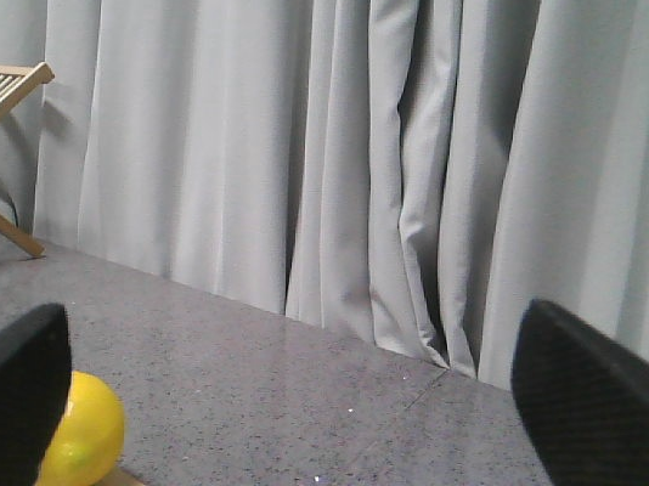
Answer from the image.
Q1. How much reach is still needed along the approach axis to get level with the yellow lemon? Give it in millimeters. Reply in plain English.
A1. The yellow lemon: 148 mm.

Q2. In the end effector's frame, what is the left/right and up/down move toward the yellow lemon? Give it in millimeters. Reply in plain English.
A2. The move is 111 mm to the left and 167 mm down.

